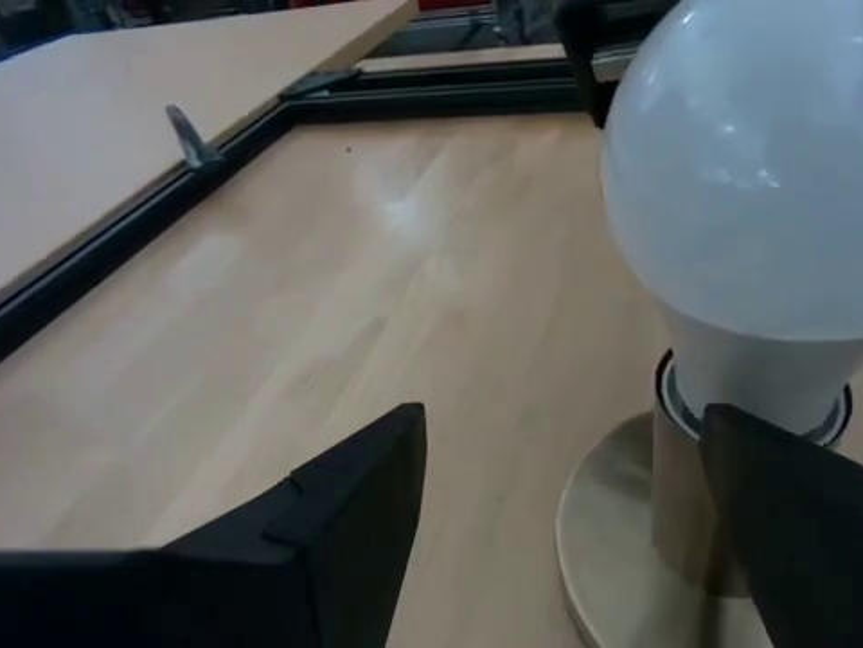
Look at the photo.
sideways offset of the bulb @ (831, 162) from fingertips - 1.2 inches right.
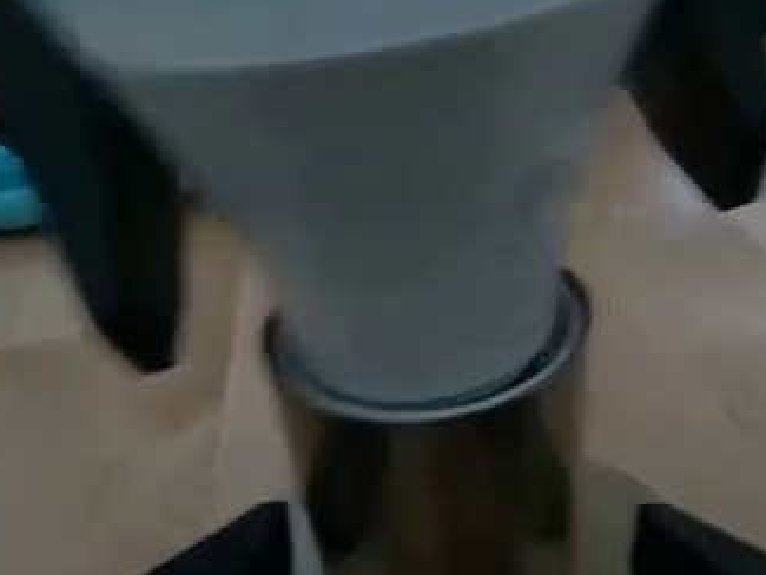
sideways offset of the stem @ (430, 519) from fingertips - 0.2 inches left.
